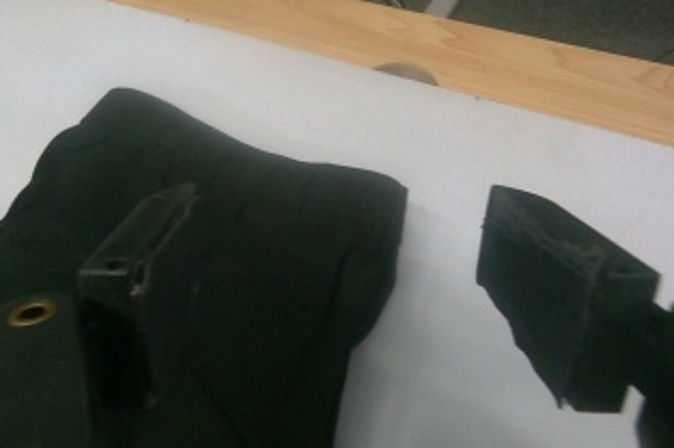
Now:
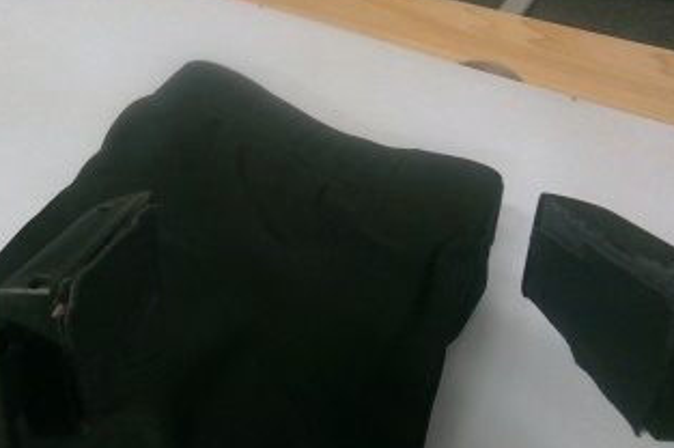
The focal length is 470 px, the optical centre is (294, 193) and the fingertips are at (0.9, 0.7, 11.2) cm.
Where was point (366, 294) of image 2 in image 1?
[284, 304]
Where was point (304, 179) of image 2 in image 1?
[225, 199]
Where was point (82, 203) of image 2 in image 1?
[13, 238]
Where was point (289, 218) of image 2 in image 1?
[213, 237]
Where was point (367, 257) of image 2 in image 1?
[283, 269]
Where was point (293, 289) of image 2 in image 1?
[218, 304]
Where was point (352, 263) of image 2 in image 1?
[270, 276]
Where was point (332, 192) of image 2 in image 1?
[250, 210]
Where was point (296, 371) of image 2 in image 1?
[223, 380]
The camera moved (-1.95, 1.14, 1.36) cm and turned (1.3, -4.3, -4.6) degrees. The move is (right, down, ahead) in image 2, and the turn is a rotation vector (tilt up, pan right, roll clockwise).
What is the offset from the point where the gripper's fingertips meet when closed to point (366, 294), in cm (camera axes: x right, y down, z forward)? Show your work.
Match in image 1: (284, 304)
Lens distortion: small
Corrected for the turn = (284, 304) rotated by (-1.3, 4.3, 4.6) degrees = (310, 316)
Disparity in x = 310 - 366 = -56 px
Pixels from centre = 310 - 294 = 16 px
Depth = (focal length × move right - pixels from centre × move ahead) / disparity = (470 × (-1.95) - 16 × 1.36) / (-56) = (-916.5 - 21.76) / (-56) = -938.26 / (-56) = 16.8 cm
Right of the camera = (x - centre x) × depth / focal length = (366 - 294) × 16.8 / 470 = 2.6 cm
Down from the camera = (y - centre y) × depth / focal length = (294 - 193) × 16.8 / 470 = 3.6 cm
Offset = (right, down, depth) - fingertips = (2.6, 3.6, 16.8) - (0.9, 0.7, 11.2) = (1.7, 2.9, 5.6) cm
Is that point where the fingertips would close? no
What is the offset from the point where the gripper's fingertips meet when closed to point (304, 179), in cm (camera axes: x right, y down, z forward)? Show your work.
Match in image 1: (225, 199)
Lens distortion: small
Corrected for the turn = (225, 199) rotated by (-1.3, 4.3, 4.6) degrees = (260, 205)
Disparity in x = 260 - 304 = -44 px
Pixels from centre = 260 - 294 = -34 px
Depth = (focal length × move right - pixels from centre × move ahead) / disparity = (470 × (-1.95) - (-34) × 1.36) / (-44) = (-916.5 - (-46.24)) / (-44) = -870.26 / (-44) = 19.8 cm
Right of the camera = (x - centre x) × depth / focal length = (304 - 294) × 19.8 / 470 = 0.4 cm
Down from the camera = (y - centre y) × depth / focal length = (179 - 193) × 19.8 / 470 = -0.6 cm
Offset = (right, down, depth) - fingertips = (0.4, -0.6, 19.8) - (0.9, 0.7, 11.2) = (-0.5, -1.3, 8.6) cm
Is that point where the fingertips would close? no
